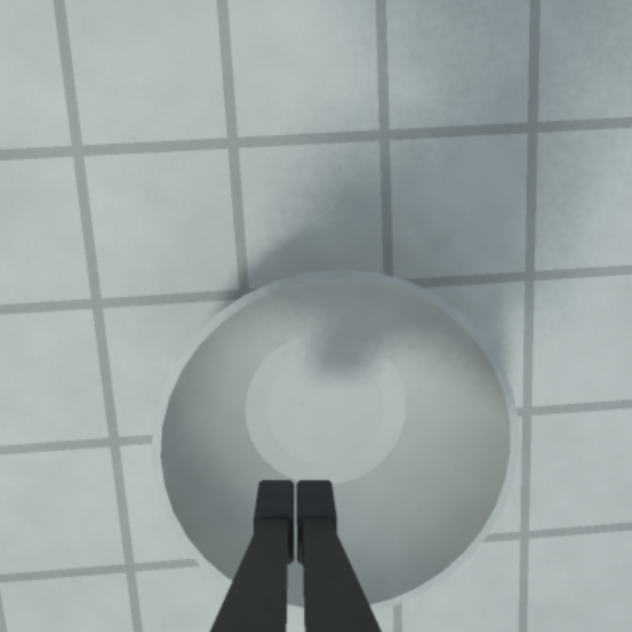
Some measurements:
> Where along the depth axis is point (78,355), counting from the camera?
That's 21.6 cm.
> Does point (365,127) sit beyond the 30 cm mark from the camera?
No
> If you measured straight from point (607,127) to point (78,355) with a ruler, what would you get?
That's roughly 23.1 cm.
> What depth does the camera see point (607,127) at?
Maybe 21.7 cm.
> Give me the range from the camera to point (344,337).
21.9 cm from the camera.
